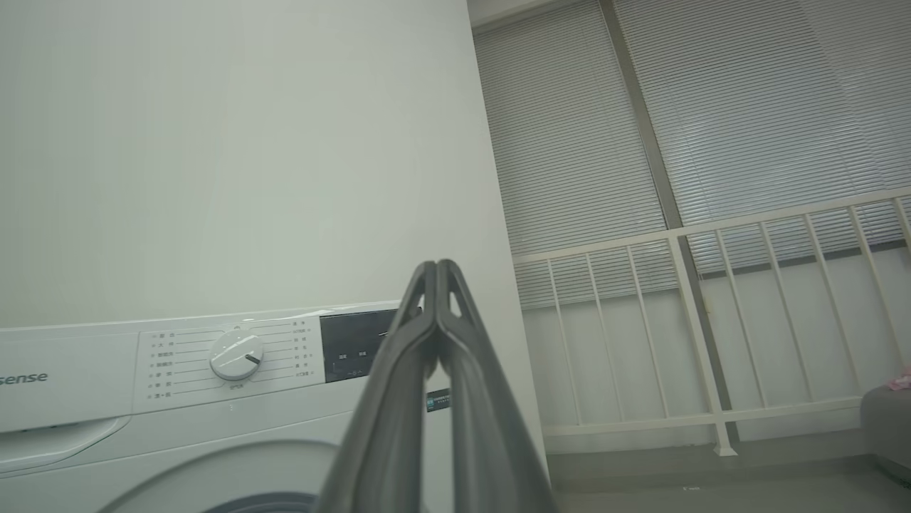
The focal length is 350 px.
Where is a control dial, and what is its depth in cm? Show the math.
Location: (235, 355)
Endpoints: (235, 330), (235, 380)
Span in pixels = 380 - 330 = 50 px
Physical span: about 5.9 cm
Distance = focal length * physical span / span in pixels = 350 * 5.9 / 50 = 41.3 cm
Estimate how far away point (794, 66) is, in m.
1.62
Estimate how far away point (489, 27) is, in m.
2.15
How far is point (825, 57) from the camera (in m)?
1.58
